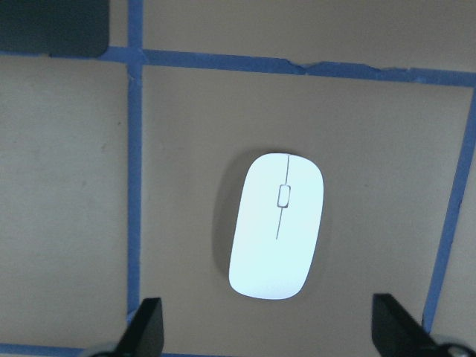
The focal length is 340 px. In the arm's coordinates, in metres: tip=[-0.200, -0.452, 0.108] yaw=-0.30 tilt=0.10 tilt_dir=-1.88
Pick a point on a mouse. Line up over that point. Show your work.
Mouse: pixel (280, 211)
Going straight down, the gripper lands at: (257, 240)
Gap right in the picture: about 0.016 m
Gap up in the picture: about 0.021 m
Picture right, in the arm's axes = (cos(yaw), sin(yaw)) = (cos(-0.30), sin(-0.30)) = (0.955, -0.296)
Picture up, in the arm's axes = (-sin(yaw), cos(yaw)) = (0.296, 0.955)
Move = gap right * picture right + gap up * picture up = 0.016 * (0.955, -0.296) + 0.021 * (0.296, 0.955) = (0.021, 0.015) m
Goal = tip + move = (-0.200, -0.452) + (0.021, 0.015) = (-0.179, -0.437) m
Distance to move = sqrt(0.021^2 + 0.015^2) = 0.026 m
Lined up before the move (within 0.02 m)? 0.026 >= 0.02, so no
